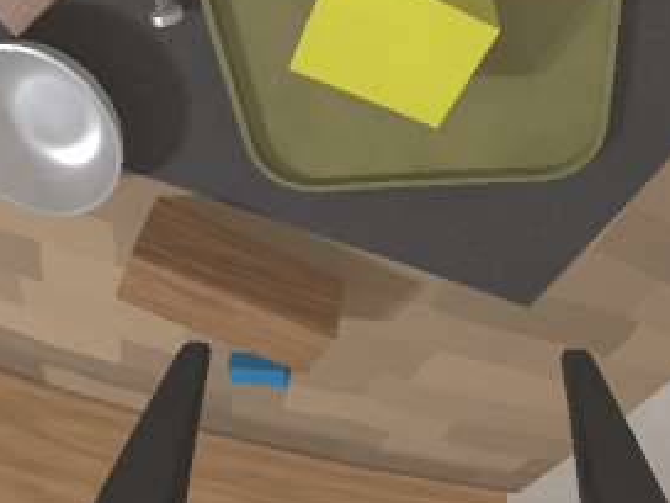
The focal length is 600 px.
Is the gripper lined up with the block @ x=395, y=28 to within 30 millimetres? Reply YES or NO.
YES.
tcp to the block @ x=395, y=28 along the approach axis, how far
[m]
Looks like 0.138 metres.
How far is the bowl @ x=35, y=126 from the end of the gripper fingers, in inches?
The gap is 11.3 inches.
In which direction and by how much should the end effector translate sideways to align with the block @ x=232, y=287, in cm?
Maybe 9.2 centimetres left.
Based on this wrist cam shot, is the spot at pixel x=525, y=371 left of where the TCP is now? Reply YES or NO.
NO.
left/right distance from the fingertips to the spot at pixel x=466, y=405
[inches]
About 2.6 inches right, I think.
